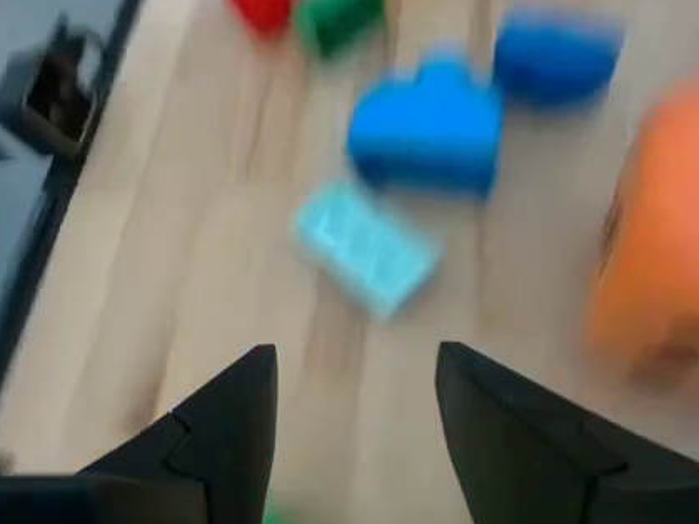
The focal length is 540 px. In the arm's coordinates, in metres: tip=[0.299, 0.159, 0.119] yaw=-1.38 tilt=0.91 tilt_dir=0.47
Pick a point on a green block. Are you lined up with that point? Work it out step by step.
Green block: pixel (339, 10)
Where the gripper would land if lowered straight down: (430, 457)
Offset right in the picture ≈ -0.017 m
Offset up in the picture ≈ 0.218 m
Picture right, in the arm's axes = (cos(yaw), sin(yaw)) = (cos(-1.38), sin(-1.38)) = (0.190, -0.982)
Picture up, in the arm's axes = (-sin(yaw), cos(yaw)) = (0.982, 0.190)
Move = offset right · picture right + offset up · picture up = -0.017 · (0.190, -0.982) + 0.218 · (0.982, 0.190) = (0.211, 0.058) m
Goal = tip + move = (0.299, 0.159) + (0.211, 0.058) = (0.510, 0.217) m
Distance to move = √(0.211² + 0.058²) = 0.219 m
Lined up (within 0.02 m)? 0.219 ≥ 0.02, so no
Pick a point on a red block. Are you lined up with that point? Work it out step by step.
Red block: pixel (264, 10)
Where the gripper would land if lowered straight down: (430, 457)
Offset right in the picture ≈ -0.061 m
Offset up in the picture ≈ 0.242 m
Picture right, in the arm's axes = (cos(yaw), sin(yaw)) = (cos(-1.38), sin(-1.38)) = (0.190, -0.982)
Picture up, in the arm's axes = (-sin(yaw), cos(yaw)) = (0.982, 0.190)
Move = offset right · picture right + offset up · picture up = -0.061 · (0.190, -0.982) + 0.242 · (0.982, 0.190) = (0.226, 0.106) m
Goal = tip + move = (0.299, 0.159) + (0.226, 0.106) = (0.525, 0.265) m
Distance to move = √(0.226² + 0.106²) = 0.250 m
Lined up (within 0.02 m)? 0.250 ≥ 0.02, so no
